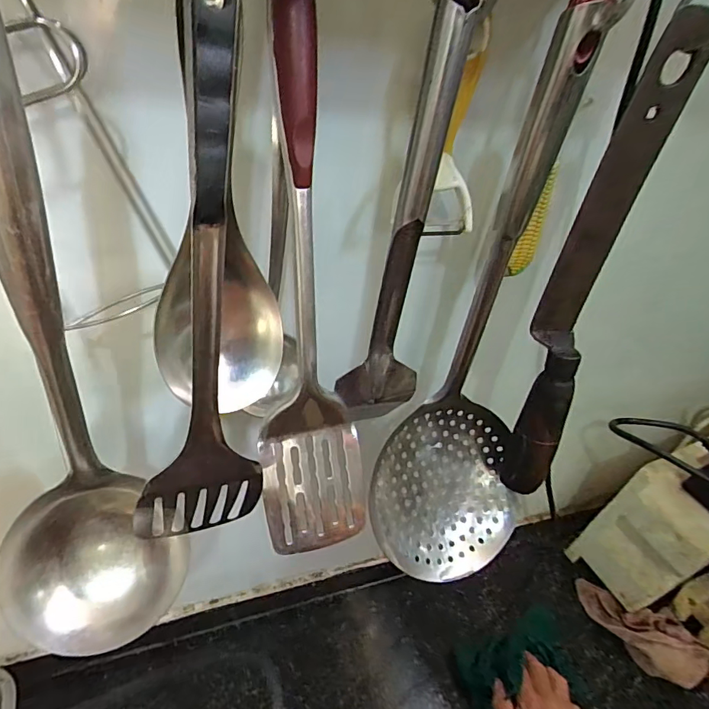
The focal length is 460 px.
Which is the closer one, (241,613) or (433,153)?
(433,153)

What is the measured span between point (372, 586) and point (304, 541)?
1.319 feet

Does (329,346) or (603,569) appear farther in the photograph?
(603,569)

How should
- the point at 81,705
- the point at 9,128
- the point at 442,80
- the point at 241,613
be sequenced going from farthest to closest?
the point at 241,613, the point at 81,705, the point at 442,80, the point at 9,128

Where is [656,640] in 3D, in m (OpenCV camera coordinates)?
(0.393, 0.373, 0.638)

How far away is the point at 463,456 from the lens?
42.2cm

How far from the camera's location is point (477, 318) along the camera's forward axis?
1.076 feet

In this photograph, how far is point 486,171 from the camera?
36.1 centimetres

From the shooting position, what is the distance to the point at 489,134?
0.35m

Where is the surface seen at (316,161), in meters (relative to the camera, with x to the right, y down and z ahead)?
(-0.028, -0.140, 0.330)

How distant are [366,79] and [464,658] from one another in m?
0.64

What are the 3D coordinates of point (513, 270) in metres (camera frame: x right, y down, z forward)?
(0.126, -0.068, 0.375)

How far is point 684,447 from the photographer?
0.66m

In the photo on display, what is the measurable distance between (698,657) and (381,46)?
0.81 m

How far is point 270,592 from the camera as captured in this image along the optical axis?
1.907 ft

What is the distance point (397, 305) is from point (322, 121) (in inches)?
5.66

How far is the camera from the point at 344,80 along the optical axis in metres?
0.30

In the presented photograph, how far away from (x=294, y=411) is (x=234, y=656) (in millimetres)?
423

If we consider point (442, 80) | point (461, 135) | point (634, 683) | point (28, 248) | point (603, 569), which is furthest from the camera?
point (603, 569)

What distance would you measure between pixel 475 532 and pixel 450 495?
1.62 inches

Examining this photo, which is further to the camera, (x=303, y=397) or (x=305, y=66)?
(x=303, y=397)

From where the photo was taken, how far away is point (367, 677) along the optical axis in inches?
22.09

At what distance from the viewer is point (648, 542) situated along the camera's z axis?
638mm
